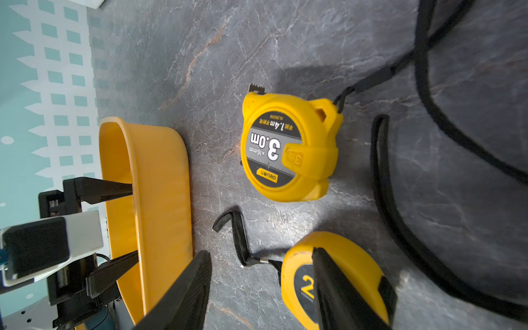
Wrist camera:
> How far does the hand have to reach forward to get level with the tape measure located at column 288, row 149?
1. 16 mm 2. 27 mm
2. 27 mm
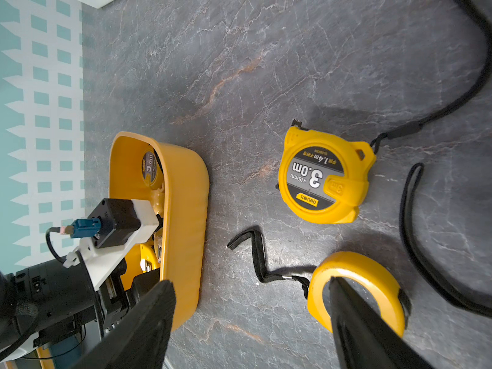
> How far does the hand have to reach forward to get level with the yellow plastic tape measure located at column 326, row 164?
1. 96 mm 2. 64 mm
2. 64 mm
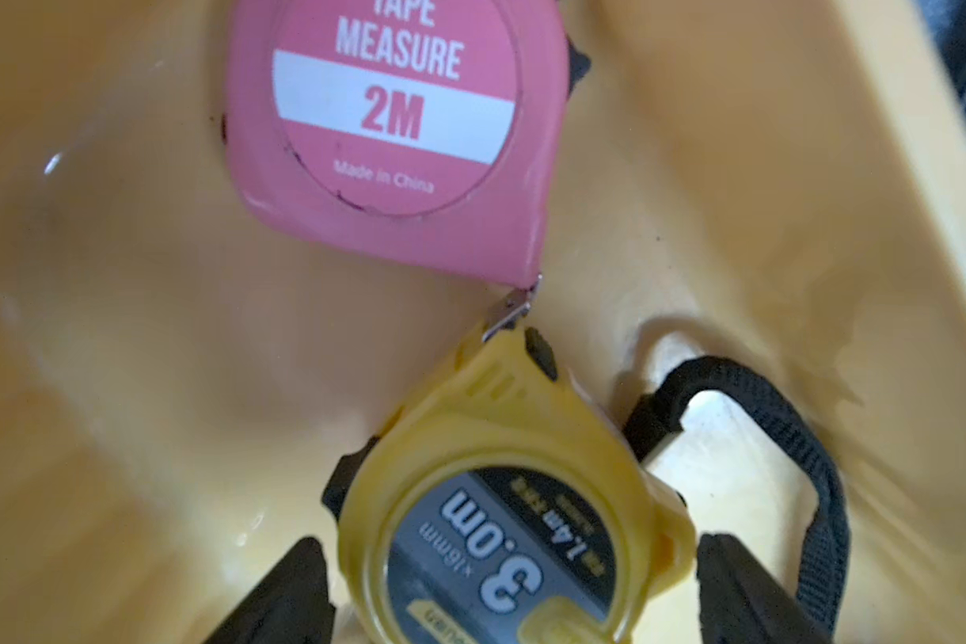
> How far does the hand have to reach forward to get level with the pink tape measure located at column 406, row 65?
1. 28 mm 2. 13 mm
1. 28 mm
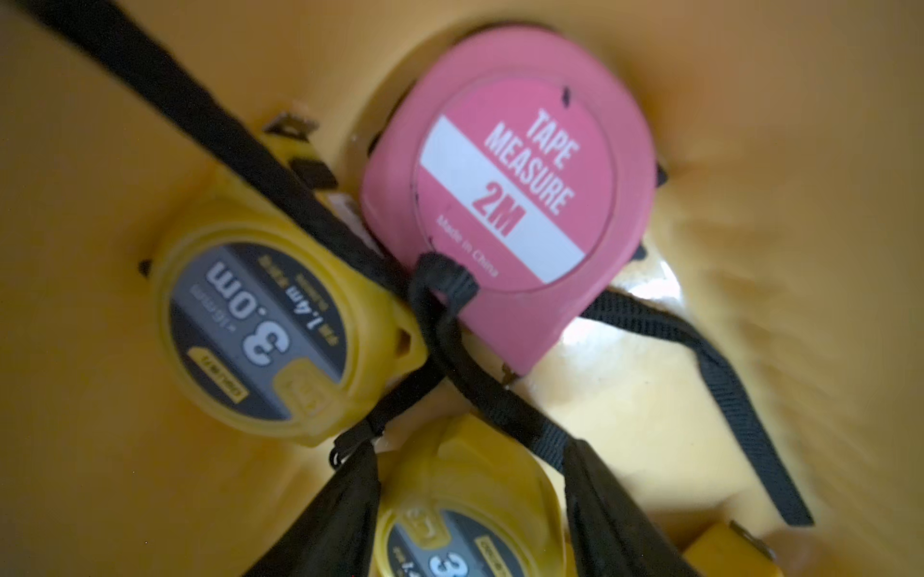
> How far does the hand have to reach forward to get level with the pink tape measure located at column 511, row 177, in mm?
5 mm.
